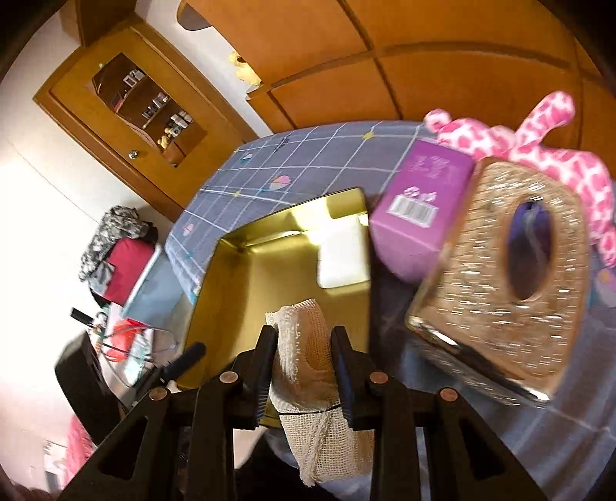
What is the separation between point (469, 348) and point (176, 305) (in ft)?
5.870

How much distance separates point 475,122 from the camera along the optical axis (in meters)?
0.164

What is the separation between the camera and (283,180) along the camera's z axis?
19.58 inches

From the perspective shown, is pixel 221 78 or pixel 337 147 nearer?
pixel 337 147

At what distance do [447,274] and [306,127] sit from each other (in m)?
0.691

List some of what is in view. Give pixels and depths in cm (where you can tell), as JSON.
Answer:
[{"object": "ornate gold metal tissue box", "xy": [501, 293], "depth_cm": 9.6}, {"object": "beige mesh-fabric pouch", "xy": [308, 347]}, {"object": "pink-and-white spotted plush toy", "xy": [539, 147]}]

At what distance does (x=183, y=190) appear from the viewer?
165.5cm

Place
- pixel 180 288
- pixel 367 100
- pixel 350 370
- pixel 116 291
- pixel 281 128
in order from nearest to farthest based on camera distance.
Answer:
1. pixel 350 370
2. pixel 367 100
3. pixel 281 128
4. pixel 116 291
5. pixel 180 288

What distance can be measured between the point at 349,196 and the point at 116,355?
184.8 centimetres

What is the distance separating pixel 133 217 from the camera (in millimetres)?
1200

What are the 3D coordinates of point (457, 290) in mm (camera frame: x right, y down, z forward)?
(87, 12, 113)

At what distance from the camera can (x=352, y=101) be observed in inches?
17.68

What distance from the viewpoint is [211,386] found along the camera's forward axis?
0.219 feet

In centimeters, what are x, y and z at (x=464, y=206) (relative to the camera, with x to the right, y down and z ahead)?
(11.5, -4.4, 13.6)

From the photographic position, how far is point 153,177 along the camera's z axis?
56.83 inches

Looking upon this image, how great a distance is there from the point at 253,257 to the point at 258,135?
72.72 inches

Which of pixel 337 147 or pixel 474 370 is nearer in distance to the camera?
pixel 474 370

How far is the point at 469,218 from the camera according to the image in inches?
4.93
